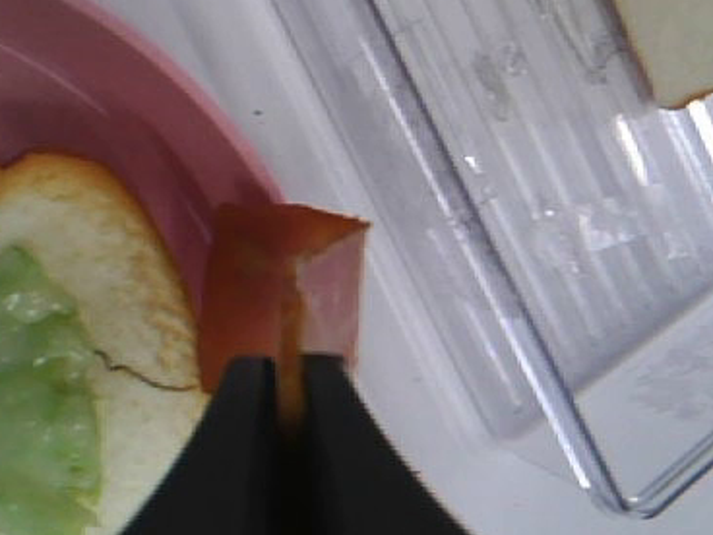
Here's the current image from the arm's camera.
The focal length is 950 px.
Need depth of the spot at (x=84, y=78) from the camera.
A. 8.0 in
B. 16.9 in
A
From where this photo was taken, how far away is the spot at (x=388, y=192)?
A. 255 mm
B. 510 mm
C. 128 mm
A
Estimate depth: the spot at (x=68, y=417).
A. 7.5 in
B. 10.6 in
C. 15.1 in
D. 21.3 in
A
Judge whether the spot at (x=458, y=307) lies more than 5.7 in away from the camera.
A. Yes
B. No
A
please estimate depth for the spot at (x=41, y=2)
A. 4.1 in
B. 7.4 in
B
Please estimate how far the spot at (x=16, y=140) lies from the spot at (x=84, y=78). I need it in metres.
0.021 m
